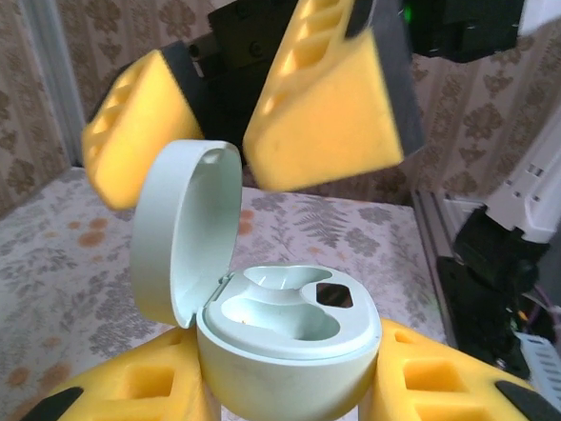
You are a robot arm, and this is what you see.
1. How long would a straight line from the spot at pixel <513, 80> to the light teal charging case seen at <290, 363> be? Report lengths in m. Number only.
0.721
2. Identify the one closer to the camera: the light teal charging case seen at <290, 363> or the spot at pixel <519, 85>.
light teal charging case seen at <290, 363>
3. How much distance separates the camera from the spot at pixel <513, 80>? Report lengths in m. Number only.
0.618
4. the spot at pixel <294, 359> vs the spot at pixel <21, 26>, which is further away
spot at pixel <21, 26>
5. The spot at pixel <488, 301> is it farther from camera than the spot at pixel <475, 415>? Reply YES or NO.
YES
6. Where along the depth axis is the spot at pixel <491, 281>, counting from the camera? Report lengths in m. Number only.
0.420
